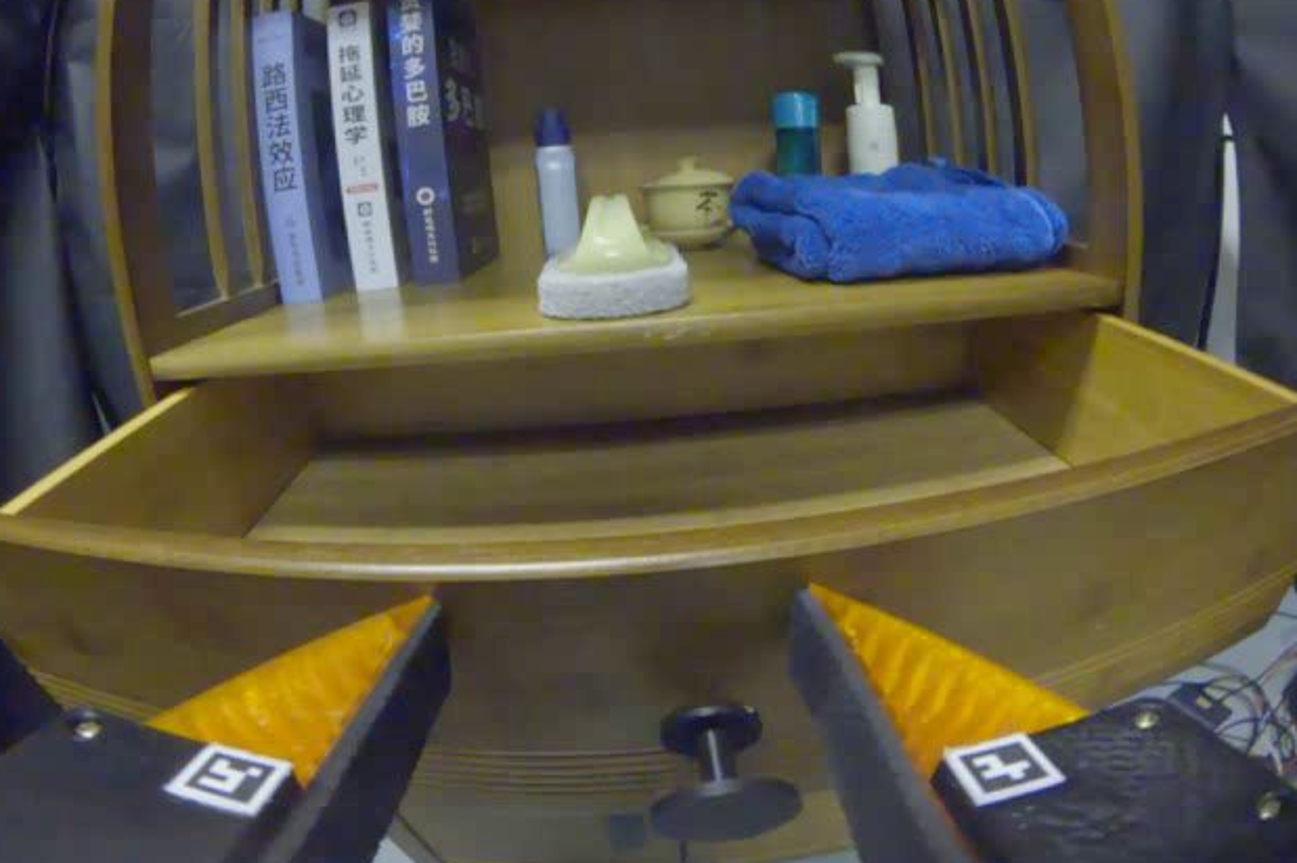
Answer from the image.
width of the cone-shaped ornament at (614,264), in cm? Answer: 6.2
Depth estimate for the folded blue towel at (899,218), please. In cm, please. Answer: 34.9
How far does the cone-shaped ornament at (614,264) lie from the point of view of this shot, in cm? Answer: 32.2
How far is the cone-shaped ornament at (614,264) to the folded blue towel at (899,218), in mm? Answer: 161
